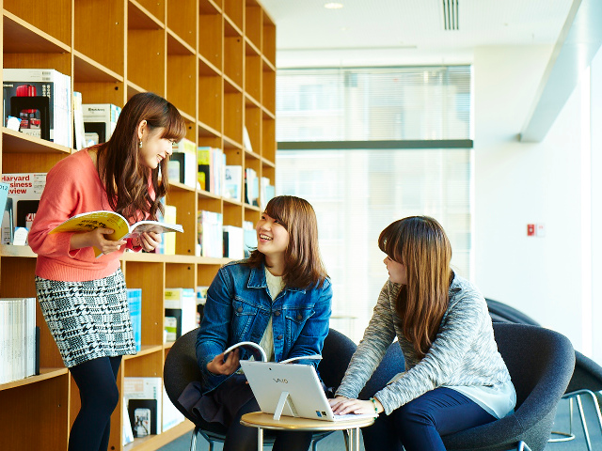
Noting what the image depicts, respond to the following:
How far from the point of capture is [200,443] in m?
4.45

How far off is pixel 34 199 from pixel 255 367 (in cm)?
143

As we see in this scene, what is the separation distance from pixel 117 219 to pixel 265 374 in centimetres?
66

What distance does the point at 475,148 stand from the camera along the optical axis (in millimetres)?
7836

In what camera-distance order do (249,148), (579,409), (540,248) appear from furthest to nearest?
(540,248), (249,148), (579,409)

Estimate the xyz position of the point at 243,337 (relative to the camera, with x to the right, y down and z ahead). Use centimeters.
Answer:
(-20, 39, 260)

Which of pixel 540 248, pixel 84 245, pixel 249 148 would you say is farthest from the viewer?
pixel 540 248

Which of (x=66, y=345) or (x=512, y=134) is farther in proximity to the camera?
(x=512, y=134)

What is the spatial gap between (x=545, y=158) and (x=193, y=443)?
19.5 ft

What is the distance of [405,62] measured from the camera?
27.4ft

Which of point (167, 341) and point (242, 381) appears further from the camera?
point (167, 341)

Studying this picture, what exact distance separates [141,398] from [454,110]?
17.6 feet

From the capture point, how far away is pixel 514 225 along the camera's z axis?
766 cm

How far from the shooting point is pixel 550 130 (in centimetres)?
770

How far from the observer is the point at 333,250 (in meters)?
8.55

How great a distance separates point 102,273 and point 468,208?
245 inches

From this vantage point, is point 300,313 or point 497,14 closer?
point 300,313

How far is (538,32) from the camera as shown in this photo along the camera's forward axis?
722cm

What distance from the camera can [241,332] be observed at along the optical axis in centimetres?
260

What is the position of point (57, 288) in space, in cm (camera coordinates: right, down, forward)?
(-79, 21, 241)

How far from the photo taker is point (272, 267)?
2699 mm

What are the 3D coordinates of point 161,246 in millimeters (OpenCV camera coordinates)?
(-790, 120, 4211)

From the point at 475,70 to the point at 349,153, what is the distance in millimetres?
1658
